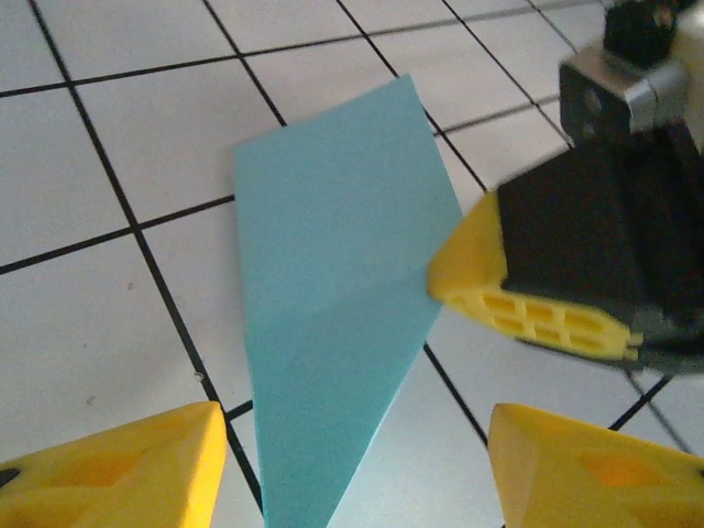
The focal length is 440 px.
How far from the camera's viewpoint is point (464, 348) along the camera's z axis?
8.80 inches

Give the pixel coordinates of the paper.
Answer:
(330, 308)

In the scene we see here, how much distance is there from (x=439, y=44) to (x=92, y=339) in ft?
1.04

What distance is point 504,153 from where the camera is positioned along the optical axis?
301mm

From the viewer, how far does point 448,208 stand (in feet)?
0.58

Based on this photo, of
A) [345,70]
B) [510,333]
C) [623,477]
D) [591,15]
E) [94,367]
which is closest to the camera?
[623,477]

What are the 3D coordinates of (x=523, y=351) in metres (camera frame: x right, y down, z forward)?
(0.092, 0.045, 0.232)

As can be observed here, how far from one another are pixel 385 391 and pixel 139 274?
125 mm

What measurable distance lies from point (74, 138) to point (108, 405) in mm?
139

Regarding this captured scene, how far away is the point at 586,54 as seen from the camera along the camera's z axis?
0.17 m

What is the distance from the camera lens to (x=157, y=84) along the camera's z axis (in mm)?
252

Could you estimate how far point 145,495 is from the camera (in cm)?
6.1

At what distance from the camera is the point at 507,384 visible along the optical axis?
0.22m

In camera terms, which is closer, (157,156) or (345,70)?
(157,156)

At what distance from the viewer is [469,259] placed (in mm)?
136

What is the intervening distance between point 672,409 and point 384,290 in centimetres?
19.3

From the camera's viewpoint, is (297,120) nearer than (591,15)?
Yes

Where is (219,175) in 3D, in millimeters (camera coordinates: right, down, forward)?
(-70, -49, 233)
